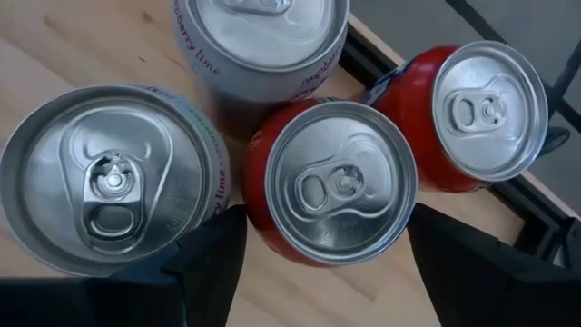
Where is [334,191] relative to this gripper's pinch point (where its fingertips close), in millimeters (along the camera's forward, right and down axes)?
(-18, 2, -10)

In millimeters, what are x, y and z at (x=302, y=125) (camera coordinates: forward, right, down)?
(91, 3, -12)

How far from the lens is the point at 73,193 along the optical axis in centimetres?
8.0

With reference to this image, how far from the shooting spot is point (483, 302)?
6.7 centimetres

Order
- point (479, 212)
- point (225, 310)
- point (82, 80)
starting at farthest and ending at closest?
point (479, 212), point (82, 80), point (225, 310)

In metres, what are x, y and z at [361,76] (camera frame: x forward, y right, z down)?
(0.229, 0.054, -0.068)

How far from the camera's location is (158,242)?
8.6cm

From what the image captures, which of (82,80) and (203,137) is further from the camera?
(82,80)

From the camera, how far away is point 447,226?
0.083 metres

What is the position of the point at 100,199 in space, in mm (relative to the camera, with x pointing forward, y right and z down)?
(78, -51, 9)

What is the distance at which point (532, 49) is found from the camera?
4.533ft

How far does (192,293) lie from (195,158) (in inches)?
1.55

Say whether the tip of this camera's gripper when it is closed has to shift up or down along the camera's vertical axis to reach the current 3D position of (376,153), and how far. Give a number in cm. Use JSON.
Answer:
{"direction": "up", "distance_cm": 2.2}

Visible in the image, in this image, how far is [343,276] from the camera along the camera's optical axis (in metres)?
0.224

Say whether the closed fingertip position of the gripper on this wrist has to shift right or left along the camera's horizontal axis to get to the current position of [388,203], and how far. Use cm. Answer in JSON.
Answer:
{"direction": "right", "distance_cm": 2.0}

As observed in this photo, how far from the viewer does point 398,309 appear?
9.17 inches

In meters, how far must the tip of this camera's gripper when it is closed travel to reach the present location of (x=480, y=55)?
0.089

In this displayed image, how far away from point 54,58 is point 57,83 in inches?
0.63

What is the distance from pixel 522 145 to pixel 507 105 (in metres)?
0.017

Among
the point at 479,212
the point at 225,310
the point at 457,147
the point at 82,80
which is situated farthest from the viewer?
the point at 479,212

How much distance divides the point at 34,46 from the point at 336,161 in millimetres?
215

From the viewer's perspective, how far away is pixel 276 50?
3.68 inches

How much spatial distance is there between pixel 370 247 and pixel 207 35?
8.3cm

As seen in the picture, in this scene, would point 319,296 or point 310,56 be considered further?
point 319,296

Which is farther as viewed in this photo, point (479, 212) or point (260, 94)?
point (479, 212)

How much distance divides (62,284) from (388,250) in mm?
230

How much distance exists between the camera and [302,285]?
0.712 ft
